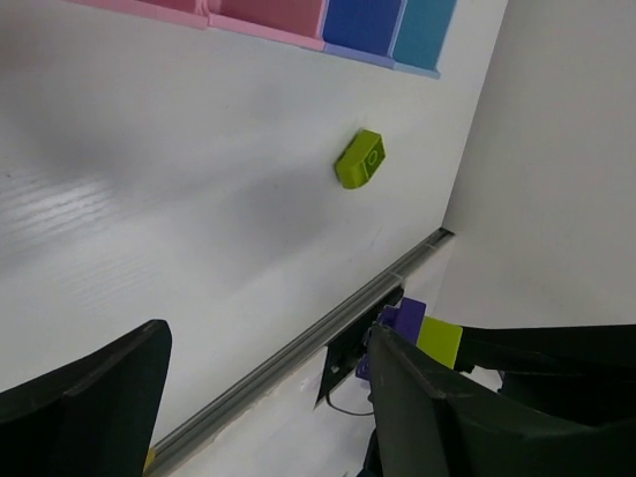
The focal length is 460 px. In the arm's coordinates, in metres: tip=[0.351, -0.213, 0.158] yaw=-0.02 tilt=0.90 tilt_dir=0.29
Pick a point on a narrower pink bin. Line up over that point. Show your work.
Narrower pink bin: pixel (293, 22)
Spot straight below the gripper: (48, 201)
Gap right in the image ≈ 0.118 m
Gap up in the image ≈ 0.072 m
Image right, in the arm's axes = (cos(yaw), sin(yaw)) = (cos(-0.02), sin(-0.02)) = (1.000, -0.020)
Image up, in the arm's axes = (-sin(yaw), cos(yaw)) = (0.020, 1.000)
Move = gap right × image right + gap up × image up = 0.118 × (1.000, -0.020) + 0.072 × (0.020, 1.000) = (0.119, 0.070) m
New position = tip + move = (0.351, -0.213) + (0.119, 0.070) = (0.470, -0.143) m
Distance to move = √(0.119² + 0.070²) = 0.138 m
Lined up already (within 0.02 m)? 0.138 ≥ 0.02, so no
